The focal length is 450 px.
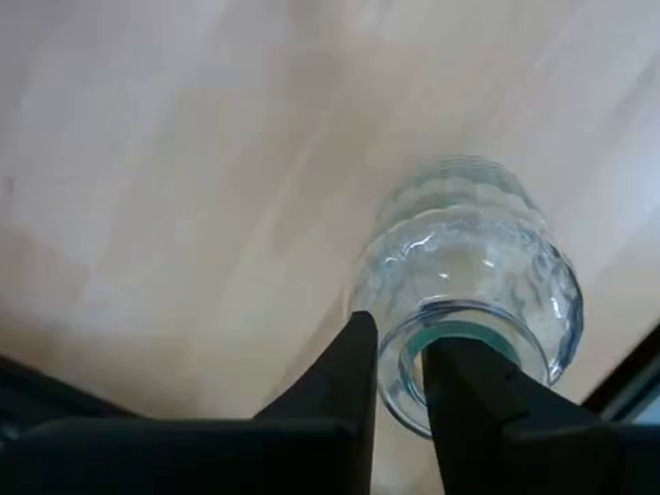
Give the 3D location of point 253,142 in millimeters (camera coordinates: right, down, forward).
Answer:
(-29, -40, 173)

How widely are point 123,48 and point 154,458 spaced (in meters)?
0.161

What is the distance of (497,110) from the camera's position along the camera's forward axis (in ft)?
0.562

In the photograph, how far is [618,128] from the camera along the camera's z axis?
17.5 centimetres

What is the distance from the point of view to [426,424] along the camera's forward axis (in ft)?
0.318

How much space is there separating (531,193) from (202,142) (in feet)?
0.444

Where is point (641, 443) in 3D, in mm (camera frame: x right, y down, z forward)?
(25, 16, 34)

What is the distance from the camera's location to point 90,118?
0.550 ft

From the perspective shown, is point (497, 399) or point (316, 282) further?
point (316, 282)

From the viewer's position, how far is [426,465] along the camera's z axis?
0.240m

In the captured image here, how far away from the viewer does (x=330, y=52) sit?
0.162 meters

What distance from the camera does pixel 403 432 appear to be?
23.0cm

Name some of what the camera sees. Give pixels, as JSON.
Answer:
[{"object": "clear glass vase", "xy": [481, 255]}]

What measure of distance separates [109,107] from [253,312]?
0.098 metres

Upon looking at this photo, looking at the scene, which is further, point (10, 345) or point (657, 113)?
point (10, 345)

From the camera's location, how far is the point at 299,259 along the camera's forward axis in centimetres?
19.2

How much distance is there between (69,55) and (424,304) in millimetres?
150
